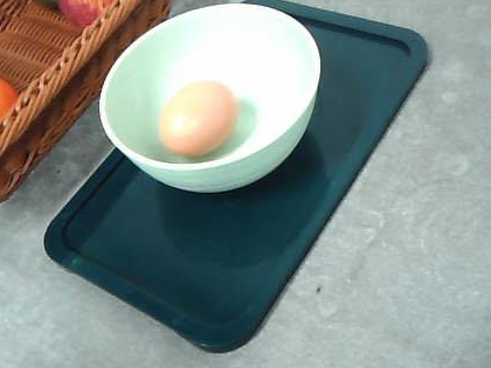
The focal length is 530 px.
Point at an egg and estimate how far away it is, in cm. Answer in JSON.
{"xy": [200, 116], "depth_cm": 32.7}
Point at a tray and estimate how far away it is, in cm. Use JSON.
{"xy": [202, 262], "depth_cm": 32.2}
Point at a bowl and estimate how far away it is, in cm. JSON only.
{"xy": [251, 48], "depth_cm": 34.9}
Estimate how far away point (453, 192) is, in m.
0.317
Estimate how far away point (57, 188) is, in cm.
37.9
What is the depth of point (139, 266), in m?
0.329
